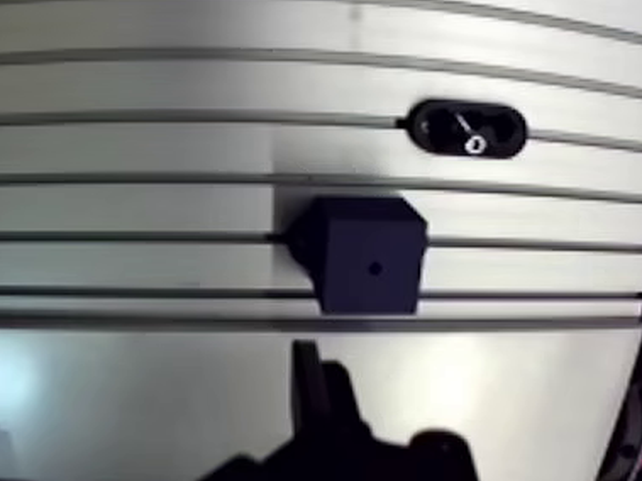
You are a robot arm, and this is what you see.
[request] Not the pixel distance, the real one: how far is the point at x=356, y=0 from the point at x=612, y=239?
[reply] 32.6 centimetres
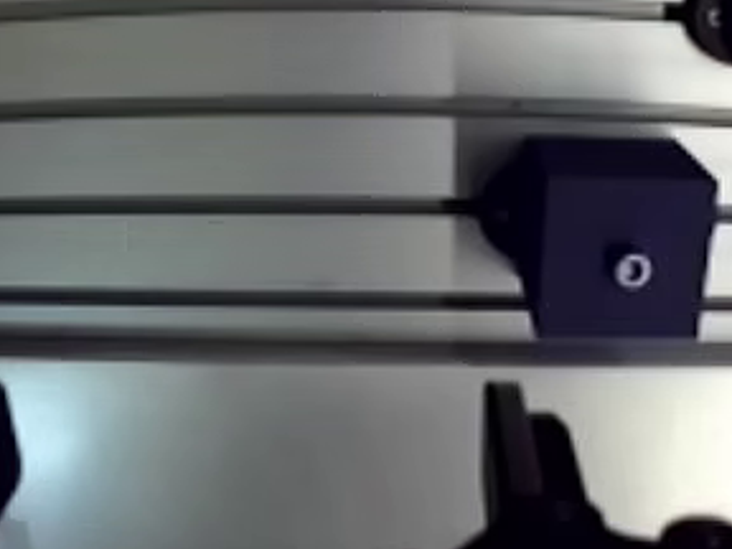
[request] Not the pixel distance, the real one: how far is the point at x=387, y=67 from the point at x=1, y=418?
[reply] 31.3 centimetres
